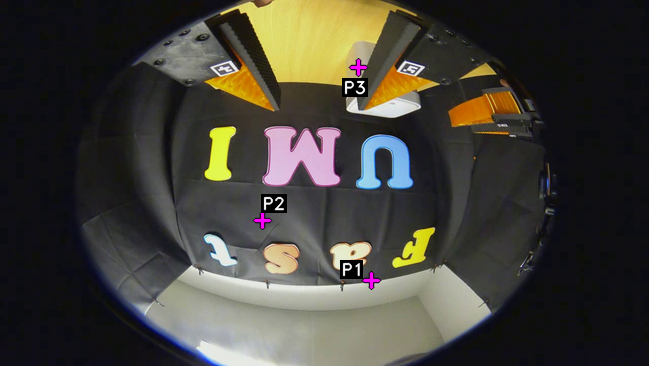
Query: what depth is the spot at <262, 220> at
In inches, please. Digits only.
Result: 29.8
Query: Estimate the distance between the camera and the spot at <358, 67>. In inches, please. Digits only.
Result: 14.7
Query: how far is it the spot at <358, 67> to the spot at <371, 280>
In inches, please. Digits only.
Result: 49.1
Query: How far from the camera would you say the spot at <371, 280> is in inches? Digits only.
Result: 32.6
